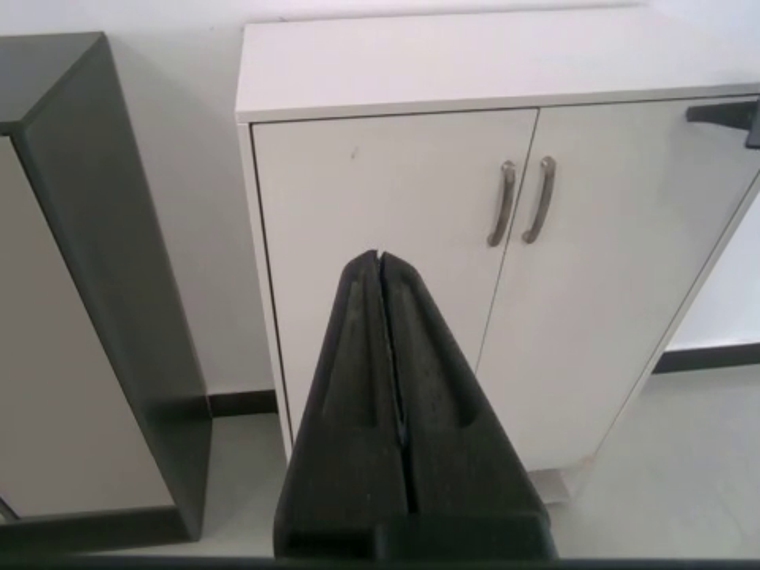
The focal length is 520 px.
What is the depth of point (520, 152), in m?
0.479
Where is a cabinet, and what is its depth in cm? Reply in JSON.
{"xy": [497, 95], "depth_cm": 44.6}
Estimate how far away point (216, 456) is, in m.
1.023
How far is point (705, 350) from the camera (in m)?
1.160
